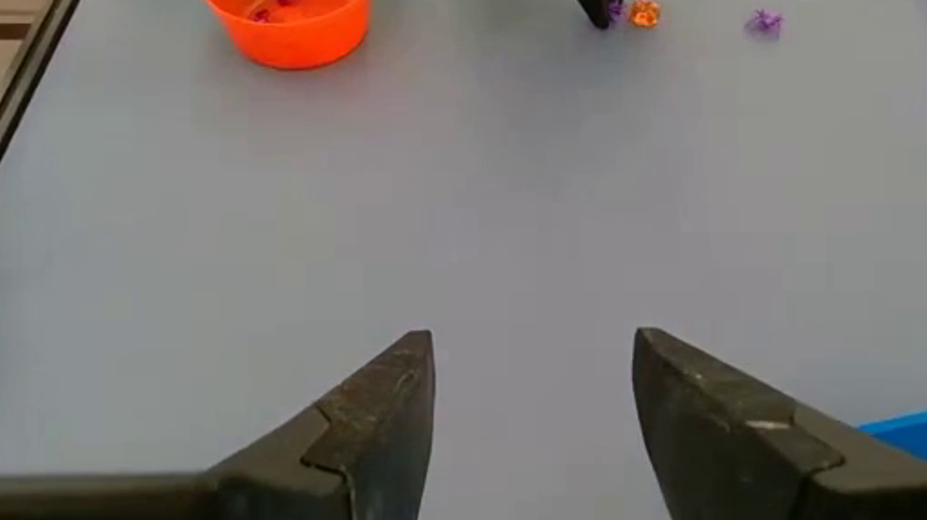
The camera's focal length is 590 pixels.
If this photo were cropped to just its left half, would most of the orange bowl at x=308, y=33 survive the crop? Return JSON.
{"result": "yes"}

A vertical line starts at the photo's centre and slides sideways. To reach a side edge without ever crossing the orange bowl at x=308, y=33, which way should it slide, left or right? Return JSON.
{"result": "right"}

